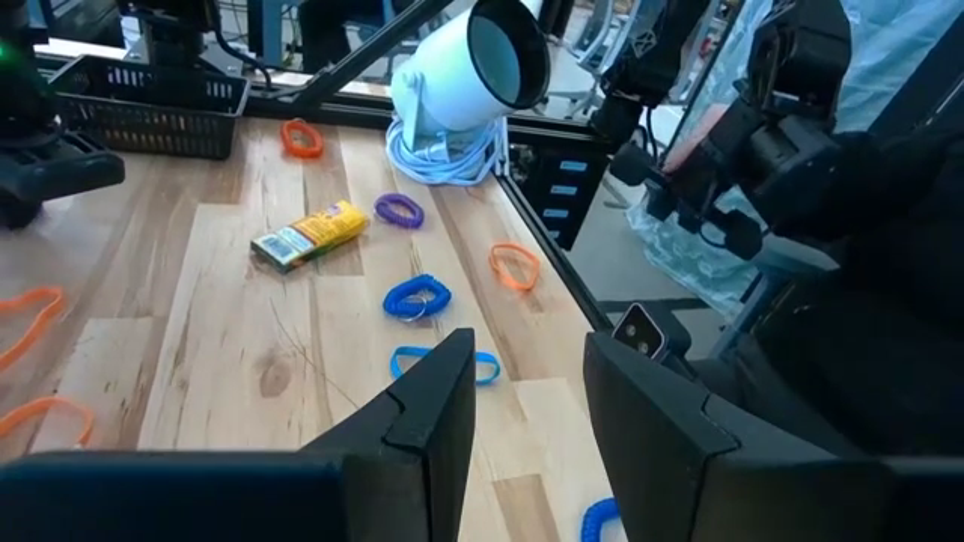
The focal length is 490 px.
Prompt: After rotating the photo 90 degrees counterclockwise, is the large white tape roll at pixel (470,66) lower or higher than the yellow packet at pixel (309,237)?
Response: higher

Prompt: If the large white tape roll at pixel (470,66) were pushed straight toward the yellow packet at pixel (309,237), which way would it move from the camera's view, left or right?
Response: left

